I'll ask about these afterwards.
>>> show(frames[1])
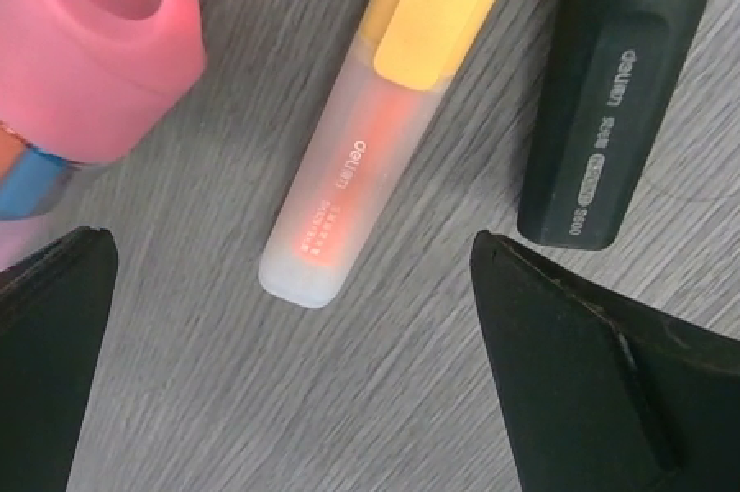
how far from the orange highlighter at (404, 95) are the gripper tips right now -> 1.7 inches
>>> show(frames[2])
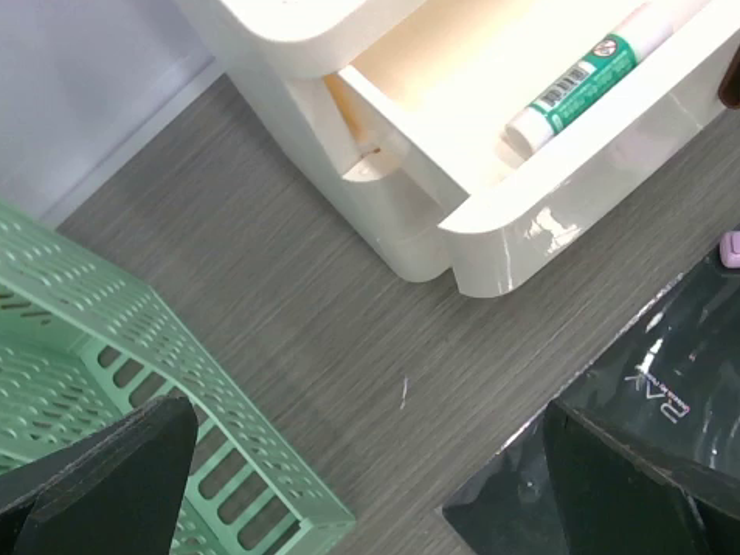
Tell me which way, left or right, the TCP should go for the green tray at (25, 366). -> Left
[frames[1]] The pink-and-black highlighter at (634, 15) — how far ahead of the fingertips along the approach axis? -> 0.7 inches
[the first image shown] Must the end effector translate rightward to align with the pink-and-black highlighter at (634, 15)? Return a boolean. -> True
